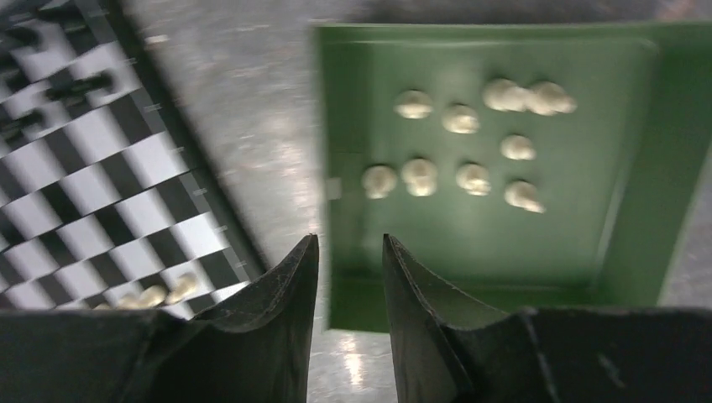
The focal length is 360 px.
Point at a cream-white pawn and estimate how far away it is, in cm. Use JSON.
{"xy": [473, 175], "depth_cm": 24.4}
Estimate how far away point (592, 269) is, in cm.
26.2
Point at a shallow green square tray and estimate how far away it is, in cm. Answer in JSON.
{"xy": [584, 253], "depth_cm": 25.9}
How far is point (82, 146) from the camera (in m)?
0.262
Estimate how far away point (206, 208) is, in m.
0.268
